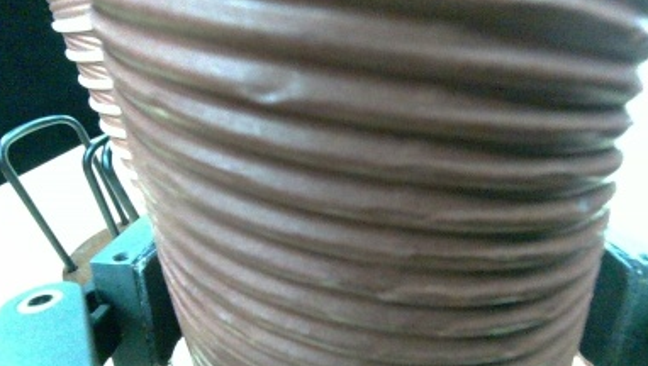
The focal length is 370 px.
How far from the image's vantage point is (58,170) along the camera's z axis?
1.682 feet

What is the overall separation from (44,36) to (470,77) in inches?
54.70

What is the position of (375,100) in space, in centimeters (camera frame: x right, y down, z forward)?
(0.6, -0.9, 4.0)

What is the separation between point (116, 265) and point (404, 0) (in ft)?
0.209

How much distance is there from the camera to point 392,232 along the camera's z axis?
44 millimetres

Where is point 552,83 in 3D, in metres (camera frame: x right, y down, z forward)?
(0.025, -0.011, 0.040)

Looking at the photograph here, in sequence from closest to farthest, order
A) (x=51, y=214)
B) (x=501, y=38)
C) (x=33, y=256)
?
1. (x=501, y=38)
2. (x=33, y=256)
3. (x=51, y=214)

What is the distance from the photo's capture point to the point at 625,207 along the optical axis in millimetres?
339

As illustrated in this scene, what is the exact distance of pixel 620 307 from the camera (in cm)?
6.7

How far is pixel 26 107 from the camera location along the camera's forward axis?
104.4cm

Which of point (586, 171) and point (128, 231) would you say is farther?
point (128, 231)

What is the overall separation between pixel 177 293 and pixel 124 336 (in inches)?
0.79

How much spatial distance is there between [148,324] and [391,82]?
0.063 meters

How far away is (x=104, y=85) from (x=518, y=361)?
0.689 ft

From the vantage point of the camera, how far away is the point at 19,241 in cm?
37.8

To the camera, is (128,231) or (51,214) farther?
(51,214)

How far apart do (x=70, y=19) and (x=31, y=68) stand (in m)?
1.148

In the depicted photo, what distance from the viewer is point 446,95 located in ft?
0.129

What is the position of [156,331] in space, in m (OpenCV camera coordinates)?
(-0.032, 0.029, 0.072)

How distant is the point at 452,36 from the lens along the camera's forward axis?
0.037 metres

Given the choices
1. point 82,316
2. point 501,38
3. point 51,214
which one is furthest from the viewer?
point 51,214

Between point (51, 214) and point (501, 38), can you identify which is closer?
point (501, 38)

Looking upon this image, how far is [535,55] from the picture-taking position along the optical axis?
1.53 inches
